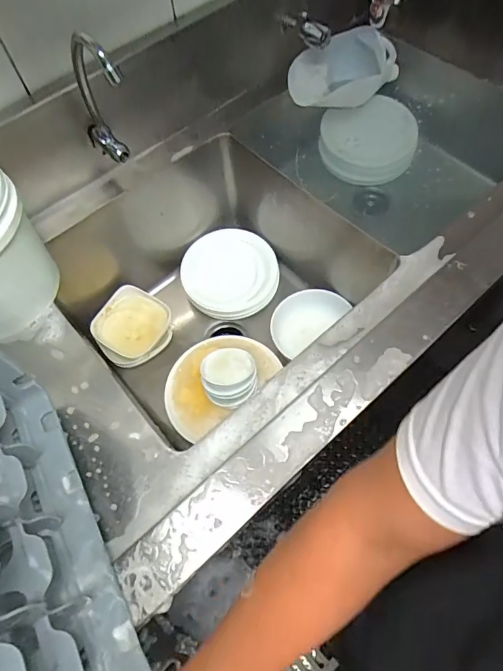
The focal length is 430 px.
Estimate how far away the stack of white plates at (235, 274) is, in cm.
106.1
